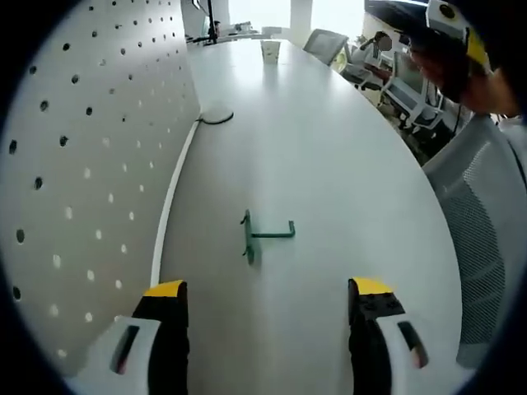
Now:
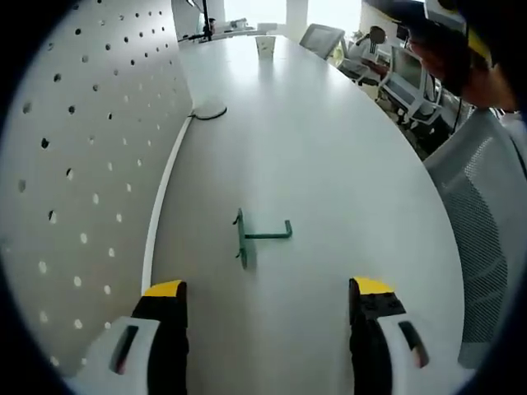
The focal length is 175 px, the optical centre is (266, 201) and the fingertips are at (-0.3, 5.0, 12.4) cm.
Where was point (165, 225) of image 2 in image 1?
[173, 226]
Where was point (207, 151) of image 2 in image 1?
[215, 155]
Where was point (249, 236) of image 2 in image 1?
[255, 235]
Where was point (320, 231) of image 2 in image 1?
[322, 232]
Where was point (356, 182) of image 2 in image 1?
[356, 186]
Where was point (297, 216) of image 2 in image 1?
[300, 218]
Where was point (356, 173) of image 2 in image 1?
[356, 177]
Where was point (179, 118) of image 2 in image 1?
[188, 123]
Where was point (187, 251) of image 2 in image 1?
[195, 250]
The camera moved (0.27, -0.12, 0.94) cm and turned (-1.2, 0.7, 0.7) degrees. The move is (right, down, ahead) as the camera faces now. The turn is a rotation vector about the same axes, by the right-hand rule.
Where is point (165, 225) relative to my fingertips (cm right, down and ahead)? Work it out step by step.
Match in image 1: (173, 226)
Lens distortion: too large to triangulate
Estimated depth ≈ 14.1 cm
Right of the camera ≈ -9.4 cm
Down from the camera ≈ 2.3 cm
From the fingertips = (right, down, depth) - fingertips = (-9.4, 2.3, 14.1) - (-0.3, 5.0, 12.4) = (-9.1, -2.7, 1.7) cm
Between the fingers? no
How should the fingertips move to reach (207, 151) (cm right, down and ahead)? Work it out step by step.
Match in image 1: (215, 155)
Lens distortion: small
With the camera's turn undone = (215, 155) rotated by (1.2, -0.7, -0.7) degrees = (212, 152)
Shift in x = 212 - 207 = 5 px, too small to triangulate
Estimated depth ≈ 18.8 cm
Right of the camera ≈ -6.8 cm
Down from the camera ≈ -5.7 cm
From the fingertips = (right, down, depth) - fingertips = (-6.8, -5.7, 18.8) - (-0.3, 5.0, 12.4) = (-6.5, -10.7, 6.4) cm
Between the fingers? no
